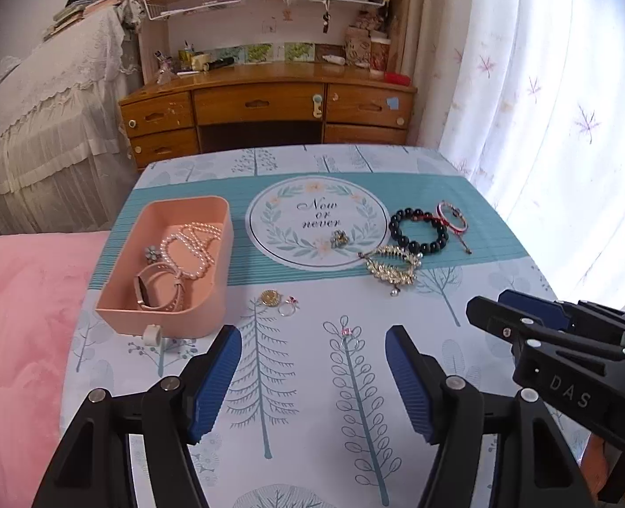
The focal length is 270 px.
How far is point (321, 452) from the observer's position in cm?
18.3

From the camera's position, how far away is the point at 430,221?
388 millimetres

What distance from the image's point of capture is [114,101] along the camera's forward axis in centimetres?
81.6

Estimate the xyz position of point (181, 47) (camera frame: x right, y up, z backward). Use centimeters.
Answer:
(-71.6, 112.4, -102.5)

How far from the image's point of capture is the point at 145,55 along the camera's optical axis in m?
0.834

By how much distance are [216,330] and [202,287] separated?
5.9cm

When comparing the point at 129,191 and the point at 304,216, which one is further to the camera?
the point at 129,191

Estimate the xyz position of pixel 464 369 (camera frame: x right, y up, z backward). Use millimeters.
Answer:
(158, -121, -233)

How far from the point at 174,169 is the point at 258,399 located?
1.490ft

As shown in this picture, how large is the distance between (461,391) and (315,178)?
429 millimetres

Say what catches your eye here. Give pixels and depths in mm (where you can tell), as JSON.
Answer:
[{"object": "wooden desk", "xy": [268, 105], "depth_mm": 895}, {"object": "pink-stone ring", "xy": [348, 333]}, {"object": "black bead bracelet", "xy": [419, 228]}, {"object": "pink bed", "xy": [17, 322]}, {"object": "pink box", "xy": [114, 301], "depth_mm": 239}, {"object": "red cord bracelet", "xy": [452, 217]}]

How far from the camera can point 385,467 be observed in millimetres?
172

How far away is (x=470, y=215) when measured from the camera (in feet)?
1.358

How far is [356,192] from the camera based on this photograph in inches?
17.15

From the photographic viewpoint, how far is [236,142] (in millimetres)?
1001

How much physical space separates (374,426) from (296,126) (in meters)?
1.018

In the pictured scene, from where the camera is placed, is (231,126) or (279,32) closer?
(231,126)

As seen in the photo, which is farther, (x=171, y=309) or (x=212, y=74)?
(x=212, y=74)
